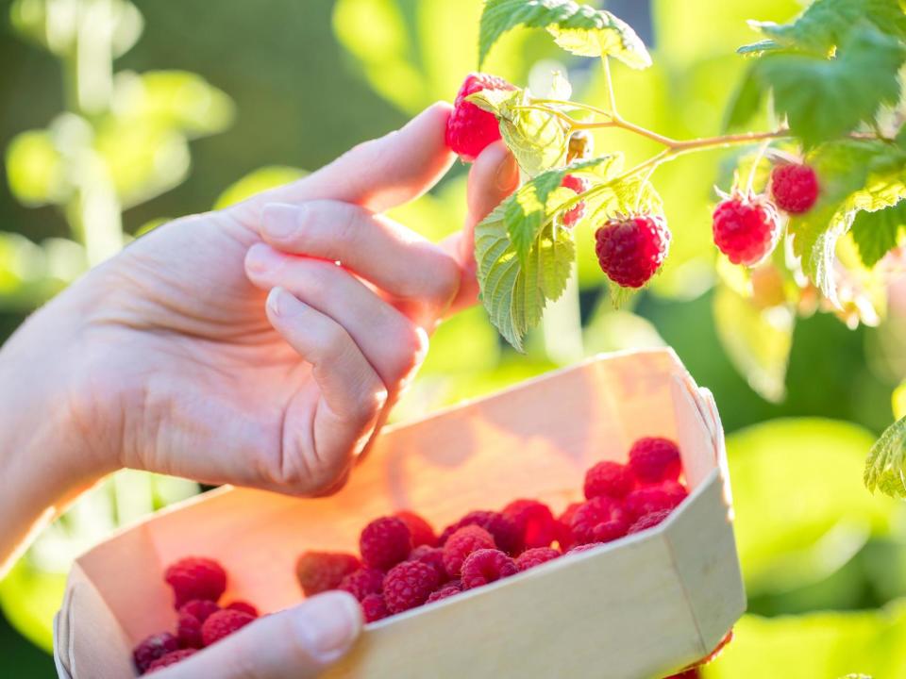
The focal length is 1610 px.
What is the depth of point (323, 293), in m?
0.417
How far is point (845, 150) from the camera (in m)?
0.302
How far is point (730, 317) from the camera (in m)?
0.453
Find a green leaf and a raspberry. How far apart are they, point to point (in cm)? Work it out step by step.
Green leaf: pixel (520, 279), depth ≈ 36.2 cm
Raspberry: pixel (473, 118), depth ≈ 38.5 cm
Difference across the image ≈ 4.1 cm
Depth difference = 38.5 - 36.2 = 2.3 cm
Distance = sqrt(difference across the image^2 + depth difference^2) = sqrt(4.1^2 + 2.3^2) = 4.7 cm
